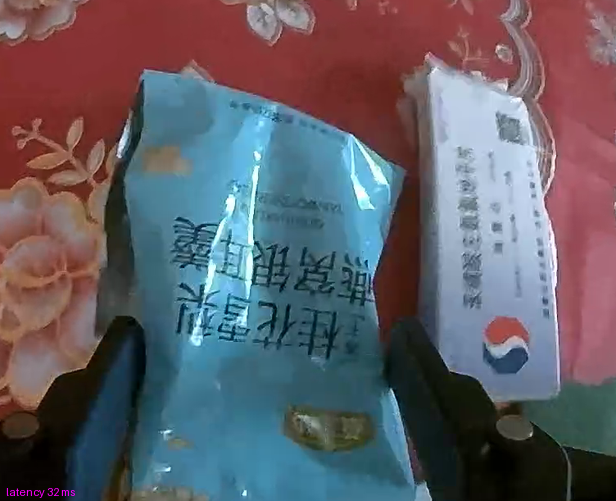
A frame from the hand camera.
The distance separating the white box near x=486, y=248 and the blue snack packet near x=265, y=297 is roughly 77 mm.
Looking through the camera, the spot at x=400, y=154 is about 177 mm away.
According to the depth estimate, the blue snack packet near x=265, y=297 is 114 mm from the camera.
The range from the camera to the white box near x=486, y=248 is 152 mm.
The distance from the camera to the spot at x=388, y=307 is 158 mm.
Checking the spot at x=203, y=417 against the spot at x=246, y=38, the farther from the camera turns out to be the spot at x=246, y=38.
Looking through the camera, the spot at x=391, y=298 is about 159 mm away.
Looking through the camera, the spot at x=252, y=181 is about 116 mm away.
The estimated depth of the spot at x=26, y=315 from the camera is 126 mm.
